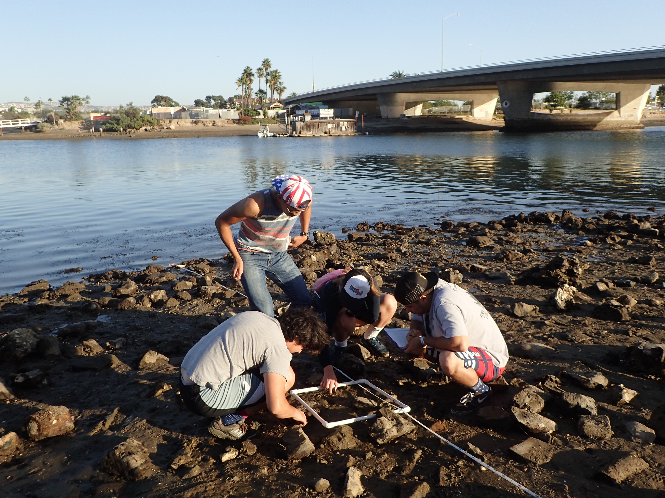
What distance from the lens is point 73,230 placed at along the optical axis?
13.4m

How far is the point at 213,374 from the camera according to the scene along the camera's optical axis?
12.1ft

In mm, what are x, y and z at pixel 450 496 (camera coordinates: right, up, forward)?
(750, -1581, 3197)

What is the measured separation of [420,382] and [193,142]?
72442 millimetres

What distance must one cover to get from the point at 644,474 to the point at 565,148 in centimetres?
4634

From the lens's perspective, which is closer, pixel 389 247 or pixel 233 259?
pixel 233 259

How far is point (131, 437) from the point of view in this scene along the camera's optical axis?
3.83 meters

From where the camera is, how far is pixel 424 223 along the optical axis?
13.9m

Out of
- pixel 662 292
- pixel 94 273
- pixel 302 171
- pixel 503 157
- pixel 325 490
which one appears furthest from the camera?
pixel 503 157

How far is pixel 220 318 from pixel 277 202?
2.19 meters

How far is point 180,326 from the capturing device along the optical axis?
244 inches

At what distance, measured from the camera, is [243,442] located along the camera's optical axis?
12.4 feet

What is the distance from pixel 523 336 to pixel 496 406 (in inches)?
65.6

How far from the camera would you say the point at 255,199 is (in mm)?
4779

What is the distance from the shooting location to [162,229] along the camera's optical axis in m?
13.6

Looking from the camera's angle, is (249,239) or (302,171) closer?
(249,239)

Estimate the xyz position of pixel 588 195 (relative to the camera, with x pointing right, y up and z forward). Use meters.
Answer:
(9.62, 2.03, 19.02)

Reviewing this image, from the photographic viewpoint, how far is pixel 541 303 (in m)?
6.70

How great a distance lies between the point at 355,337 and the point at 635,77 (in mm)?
67335

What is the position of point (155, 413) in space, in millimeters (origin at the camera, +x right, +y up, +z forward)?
(-1490, -1382, 4201)

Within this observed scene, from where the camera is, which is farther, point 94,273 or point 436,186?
point 436,186

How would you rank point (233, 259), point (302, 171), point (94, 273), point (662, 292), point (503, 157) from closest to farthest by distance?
point (233, 259)
point (662, 292)
point (94, 273)
point (302, 171)
point (503, 157)

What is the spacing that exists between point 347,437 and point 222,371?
1.06m
